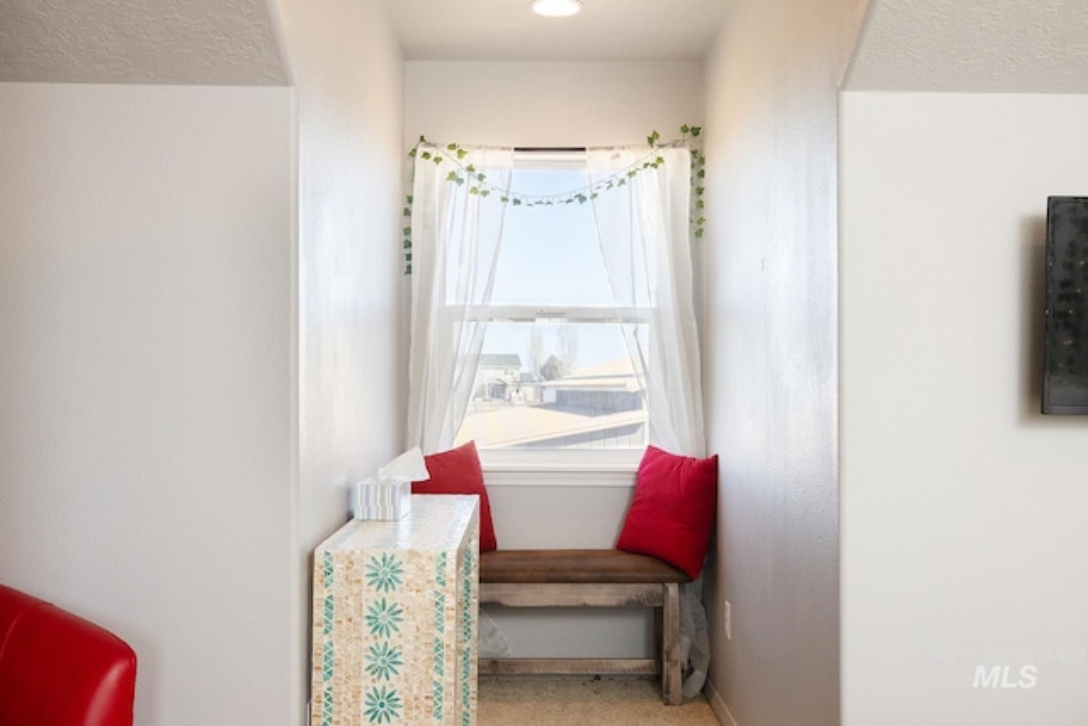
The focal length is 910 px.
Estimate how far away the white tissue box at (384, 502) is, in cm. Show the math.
Edges: (350, 499), (411, 499)
Actual span ≈ 17.4 cm
Apparent span = 411 - 350 = 61 px
Distance from the camera = focal length · actual span / apparent span = 910 · 17.4 / 61 = 259.6 cm
